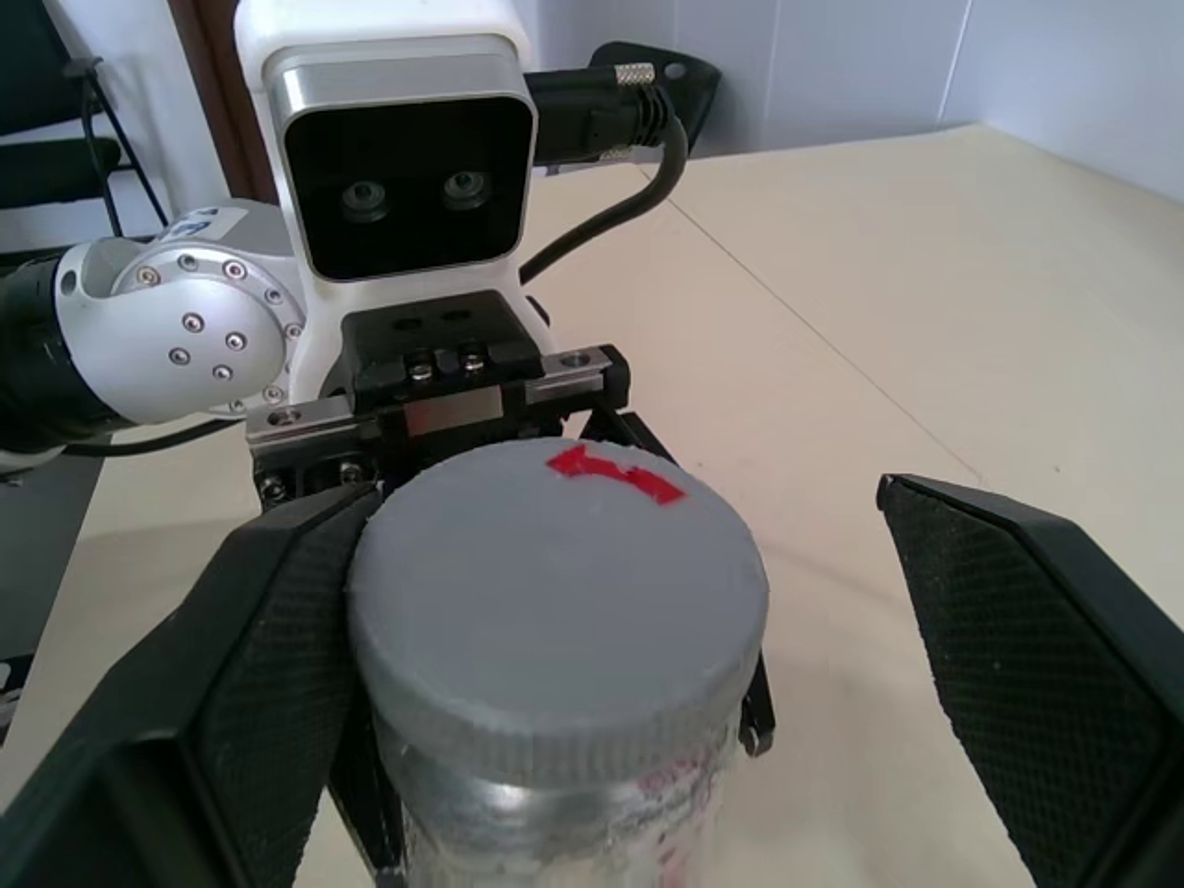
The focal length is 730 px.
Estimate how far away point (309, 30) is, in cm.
10.7
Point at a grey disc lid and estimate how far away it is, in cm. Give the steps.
Location: (557, 628)
Endpoints: (350, 612), (766, 612)
Apparent size = 766 - 350 = 416 px
Physical size ≈ 4.4 cm
Distance = focal length · physical size / apparent size = 730 · 4.4 / 416 = 7.7 cm
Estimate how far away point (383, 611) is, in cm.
7.6
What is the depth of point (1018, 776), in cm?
7.2
